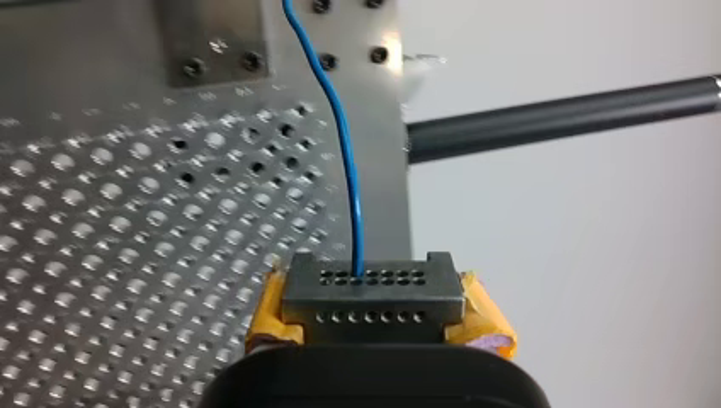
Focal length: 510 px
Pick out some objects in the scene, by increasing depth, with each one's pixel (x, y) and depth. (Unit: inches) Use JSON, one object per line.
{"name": "metal bracket plate", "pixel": [405, 301], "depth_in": 4.5}
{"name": "metal bracket plate", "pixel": [204, 41], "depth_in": 10.6}
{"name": "black metal rod", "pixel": [534, 123], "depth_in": 14.3}

